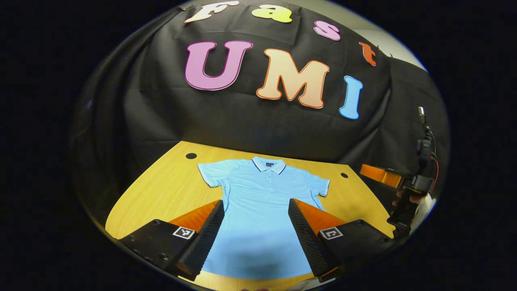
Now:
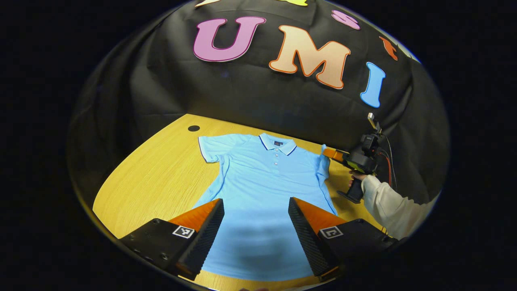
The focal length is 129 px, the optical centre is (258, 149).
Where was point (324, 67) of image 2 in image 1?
[305, 89]
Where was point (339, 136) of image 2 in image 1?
[324, 150]
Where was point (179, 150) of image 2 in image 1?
[182, 176]
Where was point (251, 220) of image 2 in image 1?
[258, 231]
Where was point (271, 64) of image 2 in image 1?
[258, 91]
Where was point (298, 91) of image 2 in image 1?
[283, 114]
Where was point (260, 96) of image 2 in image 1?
[250, 122]
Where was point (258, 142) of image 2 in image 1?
[252, 165]
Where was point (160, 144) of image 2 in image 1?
[162, 170]
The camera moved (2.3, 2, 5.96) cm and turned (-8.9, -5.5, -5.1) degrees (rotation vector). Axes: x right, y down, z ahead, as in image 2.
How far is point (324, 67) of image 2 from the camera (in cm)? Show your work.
Same point in image 1: (305, 89)
Lens distortion: too large to triangulate
Estimated depth ≈ 37.5 cm
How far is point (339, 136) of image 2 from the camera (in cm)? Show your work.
Same point in image 1: (324, 150)
Lens distortion: too large to triangulate
Estimated depth ≈ 57.4 cm
